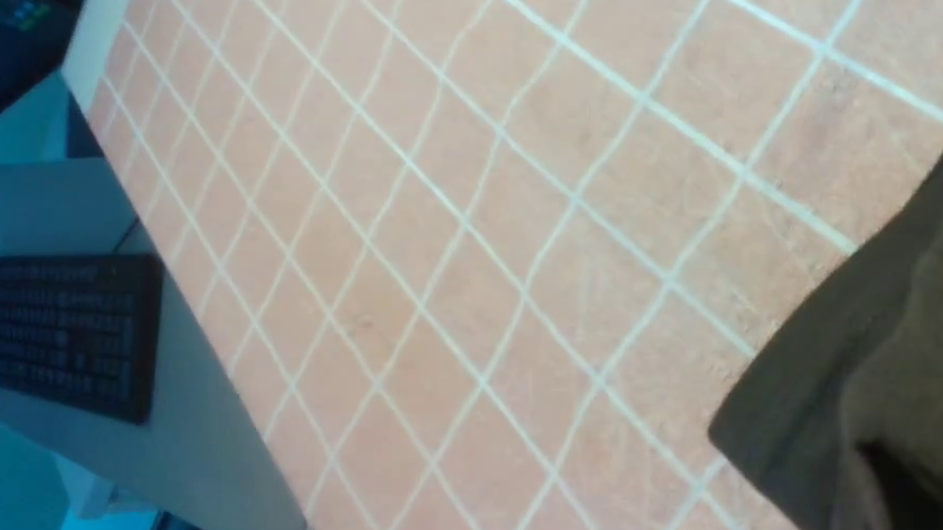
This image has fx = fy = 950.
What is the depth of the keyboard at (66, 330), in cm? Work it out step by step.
Physical span ≈ 14.5 cm
Opposite edges: (64, 404), (70, 256)
Apparent span = √((70 - 64)² + (404 - 256)²) = 148 px
Distance = focal length · physical span / apparent span = 950 · 14.5 / 148 = 93.1 cm
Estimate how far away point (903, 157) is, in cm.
24.7
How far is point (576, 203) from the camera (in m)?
0.325
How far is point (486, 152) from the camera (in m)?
0.361
